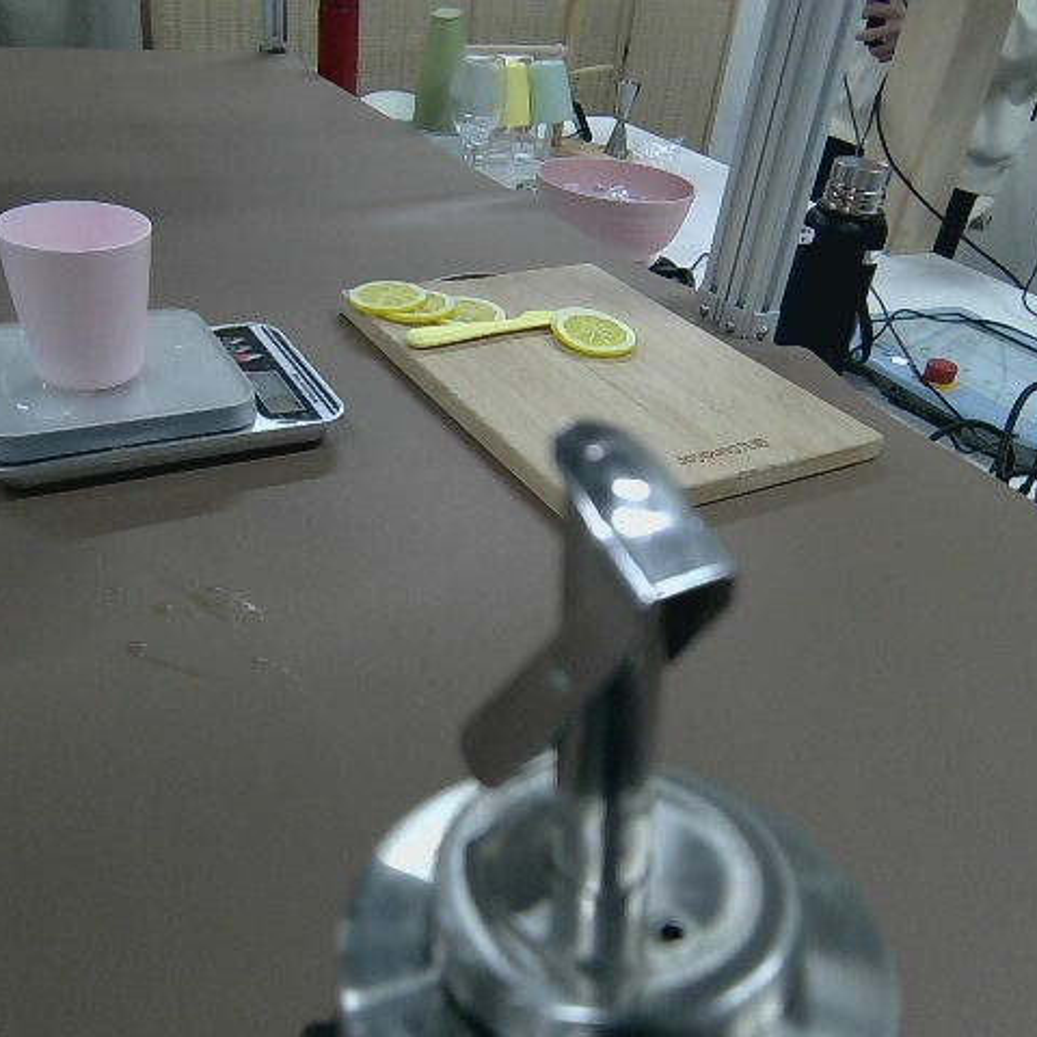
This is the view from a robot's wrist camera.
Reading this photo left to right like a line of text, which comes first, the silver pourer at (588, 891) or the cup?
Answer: The cup.
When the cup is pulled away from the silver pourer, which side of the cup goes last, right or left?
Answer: Right.
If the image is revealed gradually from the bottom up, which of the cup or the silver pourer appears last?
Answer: The cup.
